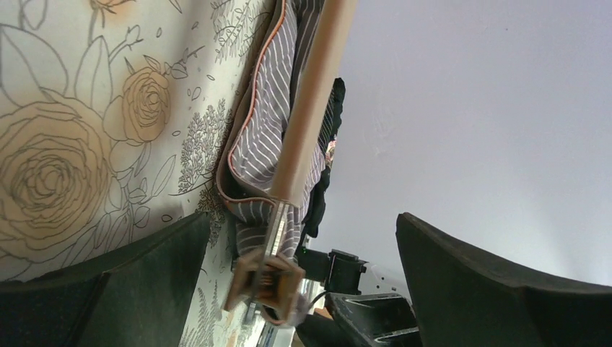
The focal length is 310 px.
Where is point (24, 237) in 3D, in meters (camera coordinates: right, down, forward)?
(-0.069, 0.015, 0.074)

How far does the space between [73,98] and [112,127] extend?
1.6 cm

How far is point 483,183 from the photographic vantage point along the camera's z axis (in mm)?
843

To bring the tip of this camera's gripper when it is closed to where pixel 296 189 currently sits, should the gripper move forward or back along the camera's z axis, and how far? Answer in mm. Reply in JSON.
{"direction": "back", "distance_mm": 25}

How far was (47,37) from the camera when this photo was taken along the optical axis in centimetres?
7.0

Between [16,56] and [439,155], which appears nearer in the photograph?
[16,56]

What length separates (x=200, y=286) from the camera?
7.40 inches

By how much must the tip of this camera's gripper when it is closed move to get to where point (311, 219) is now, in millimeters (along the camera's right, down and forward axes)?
(11, 69, 485)

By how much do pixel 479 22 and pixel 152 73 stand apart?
81.6 centimetres

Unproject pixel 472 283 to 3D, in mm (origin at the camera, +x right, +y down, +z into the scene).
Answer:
(43, 28, 80)

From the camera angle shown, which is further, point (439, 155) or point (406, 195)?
point (406, 195)

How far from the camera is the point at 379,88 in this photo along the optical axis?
2.600ft

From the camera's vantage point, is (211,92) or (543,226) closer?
(211,92)

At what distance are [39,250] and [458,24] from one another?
0.850 m

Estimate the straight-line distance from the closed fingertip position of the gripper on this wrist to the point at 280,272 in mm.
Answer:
34

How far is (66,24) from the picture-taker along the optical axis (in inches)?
2.92

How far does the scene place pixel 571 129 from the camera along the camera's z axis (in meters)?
0.760

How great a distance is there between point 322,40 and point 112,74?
0.267ft

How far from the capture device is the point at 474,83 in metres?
0.756

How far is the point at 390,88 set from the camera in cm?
78.9

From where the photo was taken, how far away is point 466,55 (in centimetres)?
73.6

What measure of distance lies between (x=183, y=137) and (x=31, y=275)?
0.244ft

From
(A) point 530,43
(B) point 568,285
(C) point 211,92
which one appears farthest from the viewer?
(A) point 530,43

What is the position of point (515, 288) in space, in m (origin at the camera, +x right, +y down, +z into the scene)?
(0.043, 0.023, 0.064)

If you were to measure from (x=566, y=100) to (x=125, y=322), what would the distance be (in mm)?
966

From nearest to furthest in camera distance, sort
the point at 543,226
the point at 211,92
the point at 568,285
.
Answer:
the point at 568,285
the point at 211,92
the point at 543,226

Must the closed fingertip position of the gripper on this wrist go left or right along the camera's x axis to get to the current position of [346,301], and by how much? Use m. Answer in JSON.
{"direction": "right", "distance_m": 0.024}
